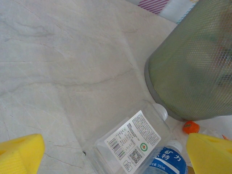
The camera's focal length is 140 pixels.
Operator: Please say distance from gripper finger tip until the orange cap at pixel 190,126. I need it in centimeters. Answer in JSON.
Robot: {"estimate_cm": 28.1}
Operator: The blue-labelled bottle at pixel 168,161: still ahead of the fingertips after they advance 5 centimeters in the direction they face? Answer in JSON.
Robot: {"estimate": true}
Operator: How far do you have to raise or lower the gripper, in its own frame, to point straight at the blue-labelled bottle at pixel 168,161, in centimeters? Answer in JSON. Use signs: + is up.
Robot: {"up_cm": -13.0}
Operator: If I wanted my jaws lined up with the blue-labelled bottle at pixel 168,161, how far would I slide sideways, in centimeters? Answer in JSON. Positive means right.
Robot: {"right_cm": 8.5}
